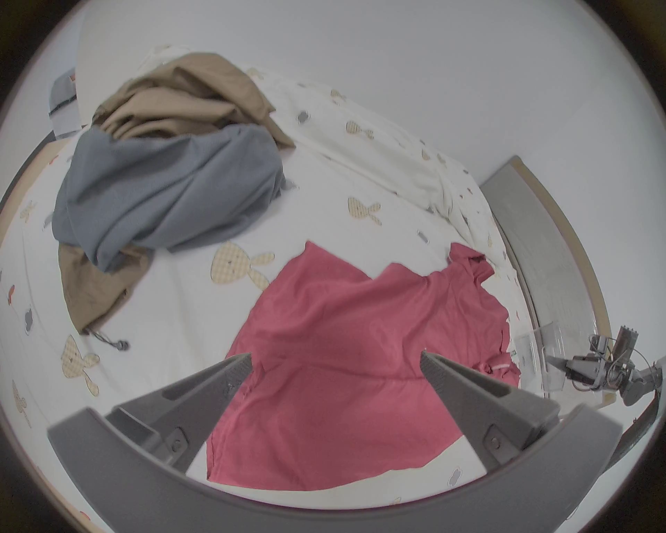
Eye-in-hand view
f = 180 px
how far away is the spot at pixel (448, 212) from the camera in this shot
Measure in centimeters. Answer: 49.9 cm
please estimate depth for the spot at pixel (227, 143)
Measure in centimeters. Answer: 15.7 cm
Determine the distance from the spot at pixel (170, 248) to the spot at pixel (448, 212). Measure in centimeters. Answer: 67.3 cm
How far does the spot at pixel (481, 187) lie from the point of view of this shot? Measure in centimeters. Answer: 102.7 cm
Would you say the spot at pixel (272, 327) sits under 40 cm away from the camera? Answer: yes
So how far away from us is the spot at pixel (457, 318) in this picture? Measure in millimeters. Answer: 333 mm
